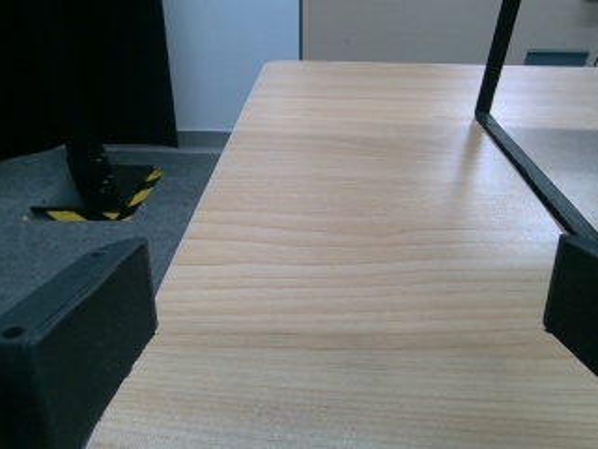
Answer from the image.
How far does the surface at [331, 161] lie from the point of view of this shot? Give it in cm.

26 centimetres or so.

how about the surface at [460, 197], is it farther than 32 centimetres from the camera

no

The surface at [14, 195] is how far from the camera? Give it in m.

It's roughly 1.34 metres from the lens.

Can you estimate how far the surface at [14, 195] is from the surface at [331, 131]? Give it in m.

Just about 1.41 metres.

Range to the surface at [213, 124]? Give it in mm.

I'd say 1523 millimetres.

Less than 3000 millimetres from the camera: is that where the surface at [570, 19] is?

yes

